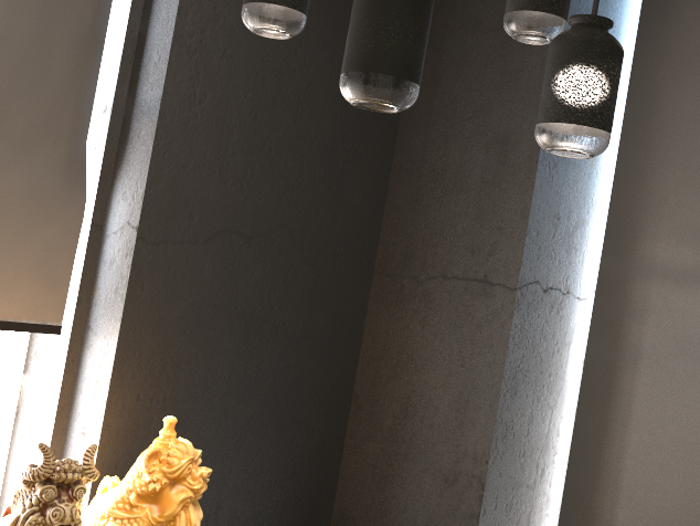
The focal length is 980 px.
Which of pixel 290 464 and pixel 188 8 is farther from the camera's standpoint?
pixel 290 464

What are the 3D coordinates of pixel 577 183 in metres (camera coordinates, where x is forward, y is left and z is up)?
(3.57, -0.82, 0.29)

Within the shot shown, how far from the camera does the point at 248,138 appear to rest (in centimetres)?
336

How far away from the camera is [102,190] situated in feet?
10.6

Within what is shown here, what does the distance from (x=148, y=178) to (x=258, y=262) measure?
56 centimetres

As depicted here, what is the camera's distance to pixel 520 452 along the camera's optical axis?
3.52 metres

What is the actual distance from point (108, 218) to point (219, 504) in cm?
109

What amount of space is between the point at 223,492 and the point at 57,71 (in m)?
1.57

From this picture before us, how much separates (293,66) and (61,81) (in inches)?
32.7

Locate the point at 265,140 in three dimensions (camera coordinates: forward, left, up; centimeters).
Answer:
(342, 30, 43)

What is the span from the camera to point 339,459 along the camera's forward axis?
3880mm

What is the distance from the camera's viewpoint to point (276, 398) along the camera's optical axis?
11.8ft

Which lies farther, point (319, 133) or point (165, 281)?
point (319, 133)

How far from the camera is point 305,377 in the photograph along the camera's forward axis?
3.70 meters

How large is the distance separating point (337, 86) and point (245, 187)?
559mm

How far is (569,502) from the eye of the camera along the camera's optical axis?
3.66m

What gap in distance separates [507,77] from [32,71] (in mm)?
1654

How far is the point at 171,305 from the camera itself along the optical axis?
3.23m

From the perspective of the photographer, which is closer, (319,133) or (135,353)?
(135,353)

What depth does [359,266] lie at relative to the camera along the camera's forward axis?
12.5 feet

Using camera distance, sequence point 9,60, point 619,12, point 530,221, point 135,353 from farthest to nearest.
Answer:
point 619,12
point 530,221
point 135,353
point 9,60

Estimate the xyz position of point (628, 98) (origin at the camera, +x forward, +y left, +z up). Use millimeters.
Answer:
(3659, -1032, 610)

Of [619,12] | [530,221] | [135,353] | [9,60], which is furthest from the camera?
[619,12]
